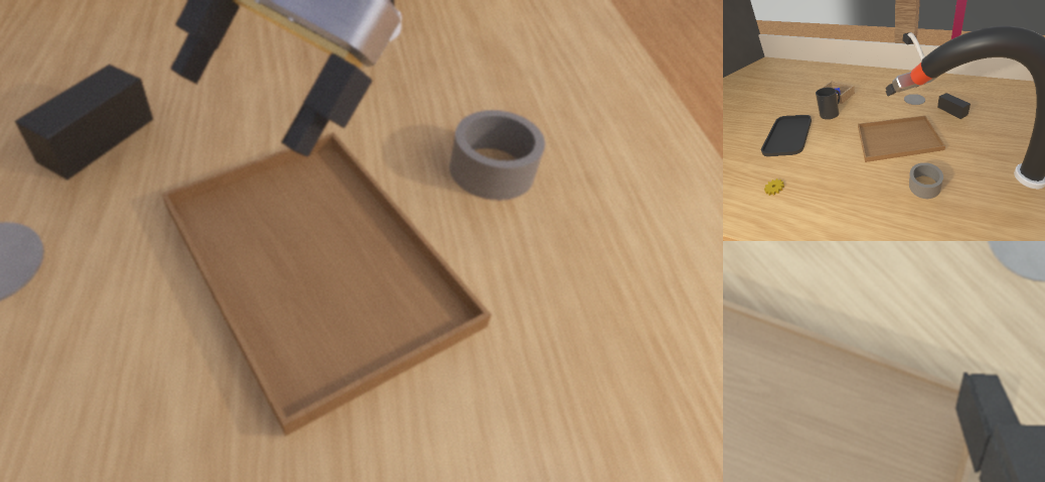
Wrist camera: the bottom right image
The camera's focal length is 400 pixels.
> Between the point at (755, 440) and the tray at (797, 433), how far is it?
3.5 centimetres
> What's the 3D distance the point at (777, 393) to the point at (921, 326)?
14.2 centimetres
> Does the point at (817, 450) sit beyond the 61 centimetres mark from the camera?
no
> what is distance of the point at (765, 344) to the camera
34.4 centimetres
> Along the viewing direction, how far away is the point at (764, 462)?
32.8 centimetres
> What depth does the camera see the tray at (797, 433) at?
33.5 centimetres
